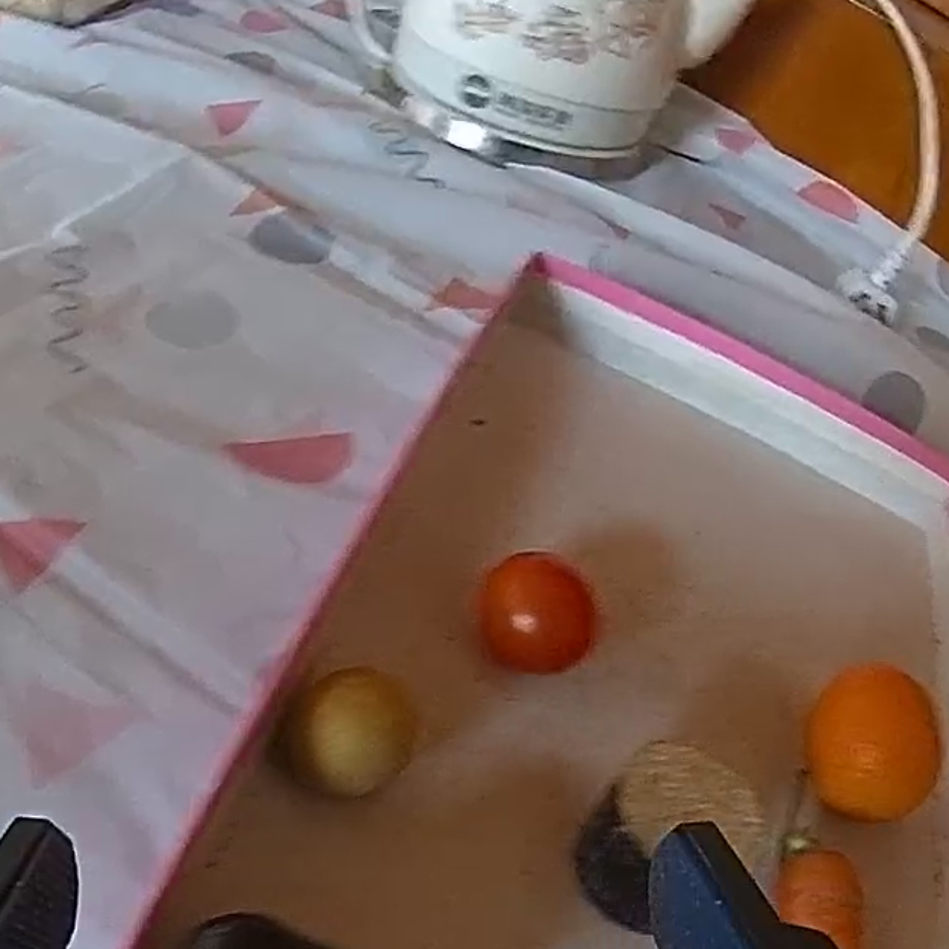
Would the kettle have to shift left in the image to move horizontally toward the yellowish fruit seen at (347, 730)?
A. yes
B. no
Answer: A.
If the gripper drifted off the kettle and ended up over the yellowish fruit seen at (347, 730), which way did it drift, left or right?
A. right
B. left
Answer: B.
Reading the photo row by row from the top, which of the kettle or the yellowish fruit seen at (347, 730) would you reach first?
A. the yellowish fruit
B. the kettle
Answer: B.
